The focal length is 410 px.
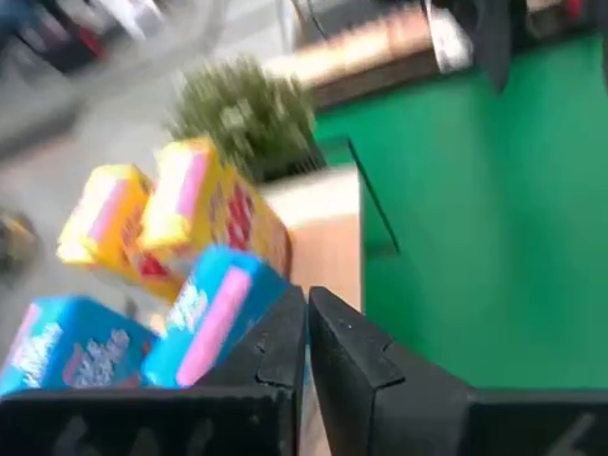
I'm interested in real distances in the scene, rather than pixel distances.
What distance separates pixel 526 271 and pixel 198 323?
1.117ft

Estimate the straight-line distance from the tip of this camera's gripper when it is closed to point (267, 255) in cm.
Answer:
19.2

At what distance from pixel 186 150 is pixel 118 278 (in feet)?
0.33

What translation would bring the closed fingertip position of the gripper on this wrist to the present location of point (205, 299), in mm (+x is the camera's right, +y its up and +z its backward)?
(-46, -13, -78)

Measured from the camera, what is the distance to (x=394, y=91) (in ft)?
1.99

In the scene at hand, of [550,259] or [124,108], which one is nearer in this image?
[550,259]

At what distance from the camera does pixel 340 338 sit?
75mm

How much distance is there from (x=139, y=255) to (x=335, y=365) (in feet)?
0.80

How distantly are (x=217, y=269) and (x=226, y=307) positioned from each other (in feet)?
0.08

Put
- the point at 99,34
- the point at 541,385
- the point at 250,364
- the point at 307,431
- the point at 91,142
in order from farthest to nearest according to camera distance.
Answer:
the point at 99,34
the point at 91,142
the point at 541,385
the point at 307,431
the point at 250,364

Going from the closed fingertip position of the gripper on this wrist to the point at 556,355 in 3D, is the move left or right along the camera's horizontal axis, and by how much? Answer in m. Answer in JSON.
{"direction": "right", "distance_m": 0.209}

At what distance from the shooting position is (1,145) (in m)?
3.53

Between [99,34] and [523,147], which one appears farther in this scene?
[99,34]

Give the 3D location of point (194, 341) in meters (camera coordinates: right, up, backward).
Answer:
(-0.049, -0.050, -0.177)

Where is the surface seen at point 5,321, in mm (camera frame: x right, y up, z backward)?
(-1635, -511, -2091)

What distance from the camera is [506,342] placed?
379mm

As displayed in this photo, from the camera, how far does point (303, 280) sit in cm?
32.2

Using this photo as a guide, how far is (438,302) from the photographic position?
0.42m

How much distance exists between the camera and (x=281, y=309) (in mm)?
89

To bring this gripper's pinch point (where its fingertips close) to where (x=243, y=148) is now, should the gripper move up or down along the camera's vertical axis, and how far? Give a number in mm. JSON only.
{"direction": "up", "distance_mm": 94}

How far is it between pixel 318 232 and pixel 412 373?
278mm

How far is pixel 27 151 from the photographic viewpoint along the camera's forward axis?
3.23 m

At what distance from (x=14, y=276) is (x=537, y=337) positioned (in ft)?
8.94

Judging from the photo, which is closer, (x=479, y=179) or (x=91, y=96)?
(x=479, y=179)

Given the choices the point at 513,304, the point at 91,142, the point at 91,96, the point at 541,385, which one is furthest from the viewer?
the point at 91,96

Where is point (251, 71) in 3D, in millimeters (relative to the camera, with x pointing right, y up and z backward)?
(-52, 152, -397)

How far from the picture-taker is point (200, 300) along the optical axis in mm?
188
